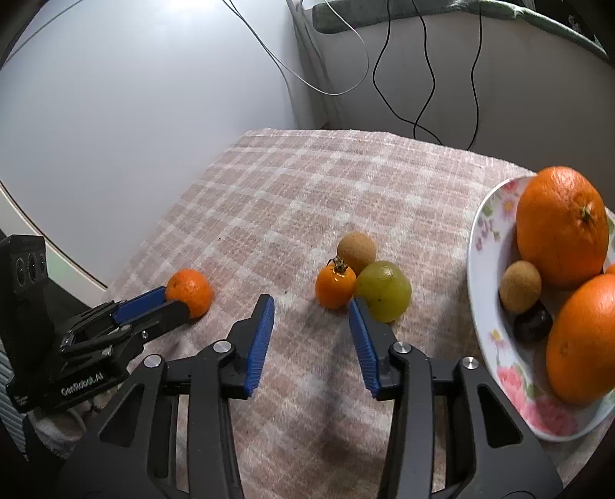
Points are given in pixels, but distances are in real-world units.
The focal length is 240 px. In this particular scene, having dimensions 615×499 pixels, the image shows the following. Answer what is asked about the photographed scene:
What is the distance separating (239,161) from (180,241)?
13.8 centimetres

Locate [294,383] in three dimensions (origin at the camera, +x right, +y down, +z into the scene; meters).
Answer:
(-0.008, 0.083, 0.122)

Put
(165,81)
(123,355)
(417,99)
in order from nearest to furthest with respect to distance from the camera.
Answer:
(123,355)
(165,81)
(417,99)

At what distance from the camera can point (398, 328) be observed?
125 mm

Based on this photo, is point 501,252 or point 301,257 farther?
point 301,257

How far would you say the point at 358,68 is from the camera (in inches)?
15.90

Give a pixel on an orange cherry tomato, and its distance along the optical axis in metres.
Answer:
[335,286], 0.129 metres

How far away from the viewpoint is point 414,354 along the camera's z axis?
7.1cm

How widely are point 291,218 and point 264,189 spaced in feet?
0.198

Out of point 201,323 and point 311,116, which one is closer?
point 201,323

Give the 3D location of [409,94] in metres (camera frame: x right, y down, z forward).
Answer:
(0.205, -0.304, 0.385)

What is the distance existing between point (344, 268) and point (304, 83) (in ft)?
1.699

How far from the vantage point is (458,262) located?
13.6 cm

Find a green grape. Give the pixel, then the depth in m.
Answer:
(382, 290), 0.117 m

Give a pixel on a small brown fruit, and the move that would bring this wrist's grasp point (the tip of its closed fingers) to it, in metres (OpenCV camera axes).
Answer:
(356, 251), offset (0.028, -0.031, 0.014)

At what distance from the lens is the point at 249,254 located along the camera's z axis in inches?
7.73

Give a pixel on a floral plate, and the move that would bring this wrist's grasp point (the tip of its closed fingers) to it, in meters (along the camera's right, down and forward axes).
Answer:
[496, 341], offset (0.087, 0.010, -0.051)

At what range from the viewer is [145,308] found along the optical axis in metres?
0.161

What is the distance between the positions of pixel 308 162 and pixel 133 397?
0.253 metres

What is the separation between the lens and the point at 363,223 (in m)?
0.179

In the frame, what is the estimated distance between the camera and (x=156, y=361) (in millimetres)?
61
